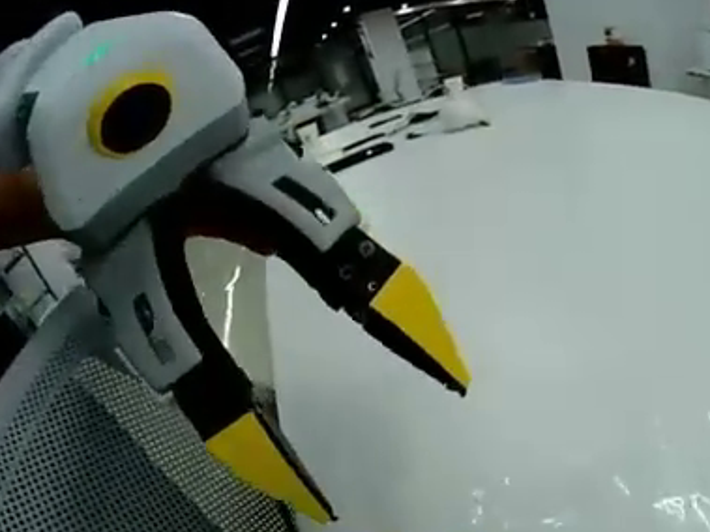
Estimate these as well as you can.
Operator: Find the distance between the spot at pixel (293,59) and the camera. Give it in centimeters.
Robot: Estimated at 559.0 cm.
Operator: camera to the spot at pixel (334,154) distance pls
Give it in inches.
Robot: It's 39.9 in away.
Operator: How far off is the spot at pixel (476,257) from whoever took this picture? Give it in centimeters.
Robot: Approximately 33.5 cm.
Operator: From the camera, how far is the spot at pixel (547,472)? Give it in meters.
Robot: 0.149 m or so.
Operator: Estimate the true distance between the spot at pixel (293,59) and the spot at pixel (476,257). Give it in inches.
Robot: About 248.3 in.
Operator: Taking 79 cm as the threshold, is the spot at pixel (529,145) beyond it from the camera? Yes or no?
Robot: no
